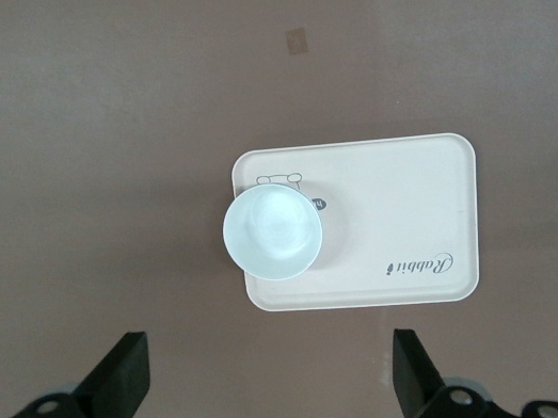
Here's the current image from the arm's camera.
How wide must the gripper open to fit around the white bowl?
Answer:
about 12.0 cm
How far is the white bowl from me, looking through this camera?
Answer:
about 53.6 cm
